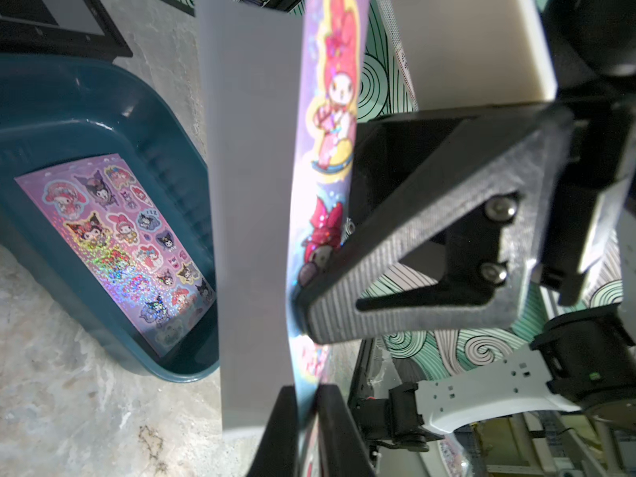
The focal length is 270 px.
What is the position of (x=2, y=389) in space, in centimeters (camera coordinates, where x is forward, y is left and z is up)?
(16.0, 20.0, -8.9)

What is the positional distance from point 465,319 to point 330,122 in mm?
76

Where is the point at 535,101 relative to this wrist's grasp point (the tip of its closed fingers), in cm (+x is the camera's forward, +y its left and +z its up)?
(0.0, -7.7, 9.6)

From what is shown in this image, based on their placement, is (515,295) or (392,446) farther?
(392,446)

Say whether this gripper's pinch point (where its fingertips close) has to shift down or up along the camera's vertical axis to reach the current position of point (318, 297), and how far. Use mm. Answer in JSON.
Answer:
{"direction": "up", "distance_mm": 37}

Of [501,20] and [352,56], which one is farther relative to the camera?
[501,20]

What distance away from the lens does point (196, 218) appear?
0.31m

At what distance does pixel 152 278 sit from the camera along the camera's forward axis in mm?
256

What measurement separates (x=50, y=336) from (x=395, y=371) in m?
0.79

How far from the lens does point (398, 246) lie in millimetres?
74

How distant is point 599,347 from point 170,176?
50.9 cm

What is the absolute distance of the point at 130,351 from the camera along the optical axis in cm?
17.3

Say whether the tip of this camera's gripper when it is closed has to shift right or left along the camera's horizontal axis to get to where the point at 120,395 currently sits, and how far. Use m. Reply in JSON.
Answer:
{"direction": "left", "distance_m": 0.160}

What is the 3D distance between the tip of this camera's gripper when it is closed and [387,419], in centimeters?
46.6

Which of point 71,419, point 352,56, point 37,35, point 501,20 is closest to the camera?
point 352,56

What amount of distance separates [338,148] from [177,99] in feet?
1.30

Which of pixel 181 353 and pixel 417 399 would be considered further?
pixel 417 399

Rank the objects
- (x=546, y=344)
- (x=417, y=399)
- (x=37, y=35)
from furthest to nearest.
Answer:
(x=417, y=399) → (x=546, y=344) → (x=37, y=35)

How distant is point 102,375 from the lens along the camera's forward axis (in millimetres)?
206

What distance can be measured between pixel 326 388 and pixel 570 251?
0.316ft

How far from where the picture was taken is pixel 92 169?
0.792ft

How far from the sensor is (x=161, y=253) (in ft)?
0.90

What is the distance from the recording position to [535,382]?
0.34 meters

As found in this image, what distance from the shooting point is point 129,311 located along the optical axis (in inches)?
9.08

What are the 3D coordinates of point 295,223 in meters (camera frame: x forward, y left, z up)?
(0.070, 0.006, 0.003)

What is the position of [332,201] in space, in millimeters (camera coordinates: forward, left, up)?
(72, -4, 9)
